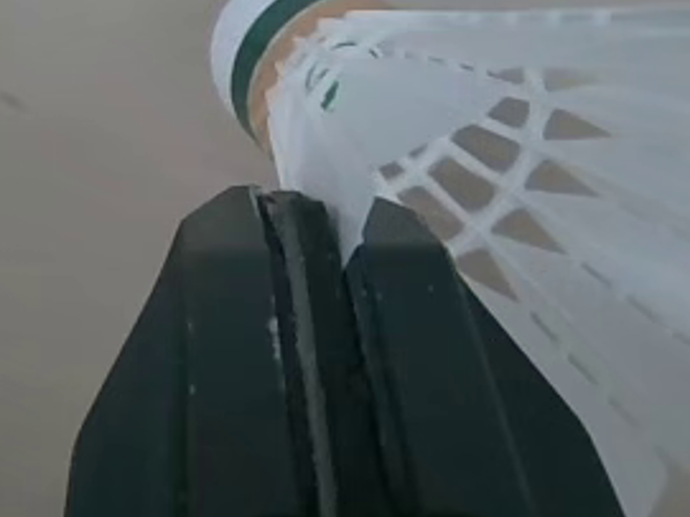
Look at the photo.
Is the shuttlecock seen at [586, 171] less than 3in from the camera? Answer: no
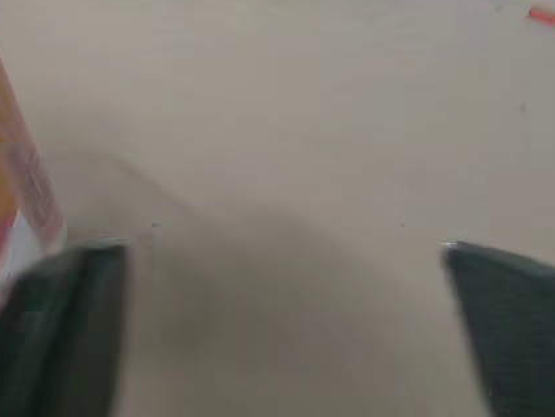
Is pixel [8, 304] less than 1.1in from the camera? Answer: no
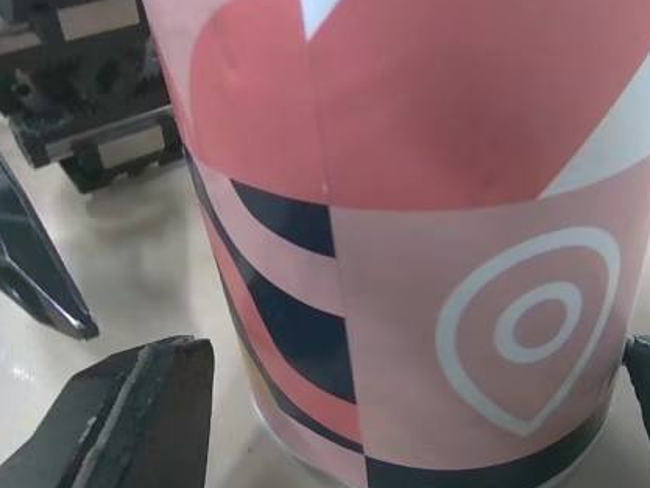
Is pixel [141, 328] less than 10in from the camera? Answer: yes
